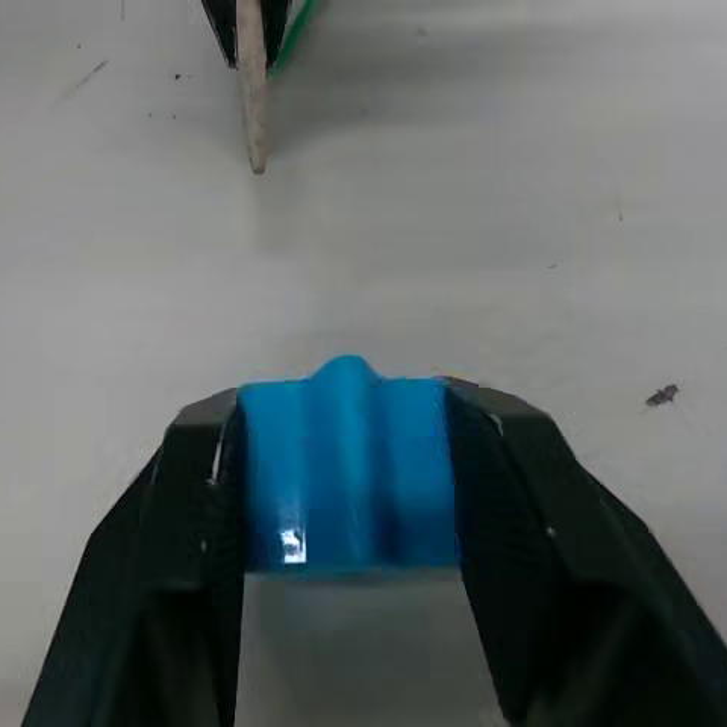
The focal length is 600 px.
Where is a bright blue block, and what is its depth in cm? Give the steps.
Position in the image: (346, 464)
Edge pixels: (340, 358), (354, 574)
Apparent span = √((354 − 340)² + (574 − 358)²) = 216 px
True span ≈ 3.1 cm
Depth = focal length × true span ÷ apparent span = 600 × 3.1 ÷ 216 = 8.6 cm
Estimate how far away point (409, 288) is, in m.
0.126
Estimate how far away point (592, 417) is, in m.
0.113
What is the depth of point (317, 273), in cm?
12.9
